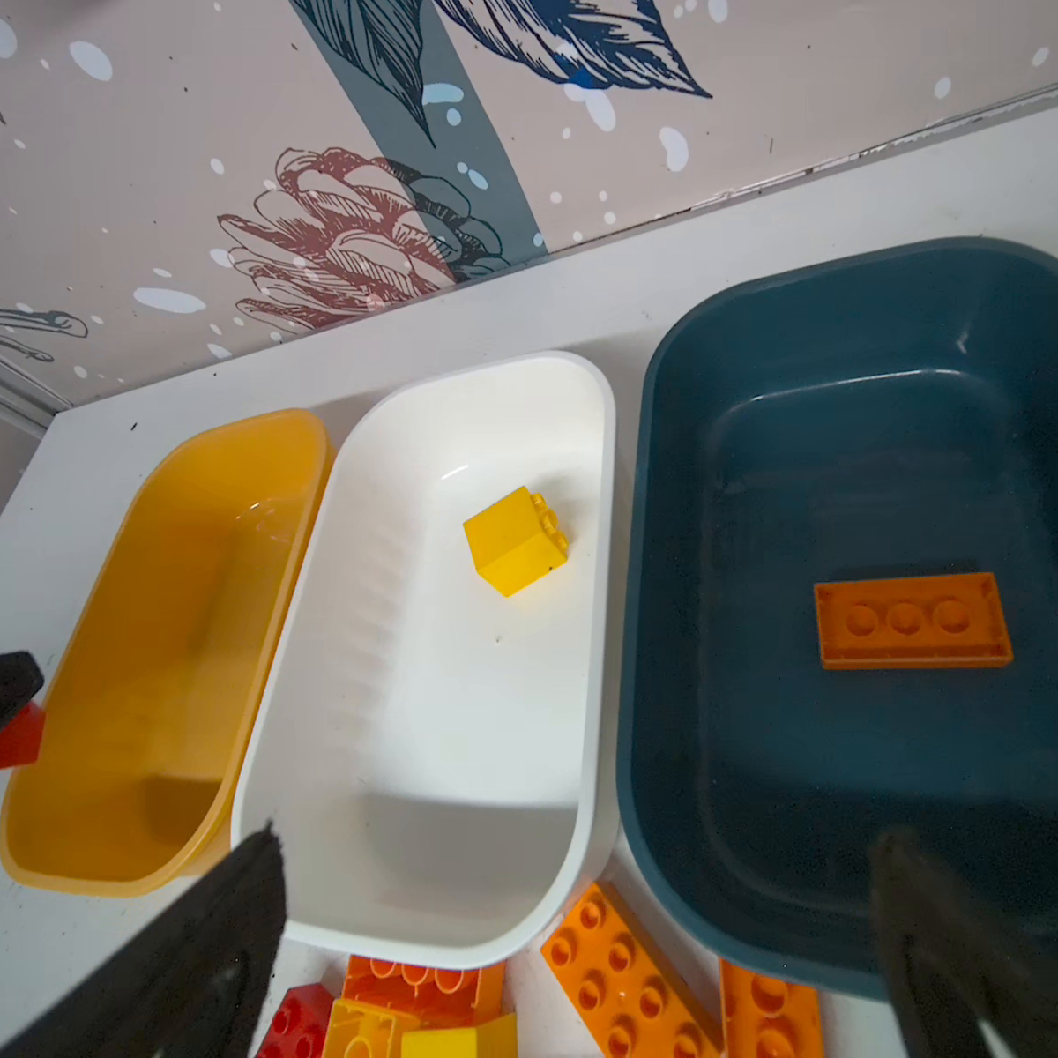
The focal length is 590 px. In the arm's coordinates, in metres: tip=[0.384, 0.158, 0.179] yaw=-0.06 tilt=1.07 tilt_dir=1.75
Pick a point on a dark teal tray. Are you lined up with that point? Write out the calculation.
Dark teal tray: at (924, 441)
Spot straight below the gripper: (733, 893)
Offset right in the picture ~ 0.102 m
Offset up in the picture ~ 0.166 m
Picture right, in the arm's axes = (cos(yaw), sin(yaw)) = (cos(-0.06), sin(-0.06)) = (0.998, -0.060)
Picture up, in the arm's axes = (-sin(yaw), cos(yaw)) = (0.060, 0.998)
Move = offset right * picture right + offset up * picture up = 0.102 * (0.998, -0.060) + 0.166 * (0.060, 0.998) = (0.112, 0.160) m
New position = tip + move = (0.384, 0.158) + (0.112, 0.160) = (0.496, 0.318) m
Distance to move = sqrt(0.112**2 + 0.160**2) = 0.195 m
Lined up (within 0.02 m)? 0.195 >= 0.02, so no
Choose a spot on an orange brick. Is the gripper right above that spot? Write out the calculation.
Orange brick: at (912, 622)
Spot straight below the gripper: (733, 893)
Offset right in the picture ~ 0.077 m
Offset up in the picture ~ 0.086 m
Picture right, in the arm's axes = (cos(yaw), sin(yaw)) = (cos(-0.06), sin(-0.06)) = (0.998, -0.060)
Picture up, in the arm's axes = (-sin(yaw), cos(yaw)) = (0.060, 0.998)
Move = offset right * picture right + offset up * picture up = 0.077 * (0.998, -0.060) + 0.086 * (0.060, 0.998) = (0.082, 0.081) m
New position = tip + move = (0.384, 0.158) + (0.082, 0.081) = (0.466, 0.239) m
Distance to move = sqrt(0.082**2 + 0.081**2) = 0.115 m
Lined up (within 0.02 m)? 0.115 >= 0.02, so no
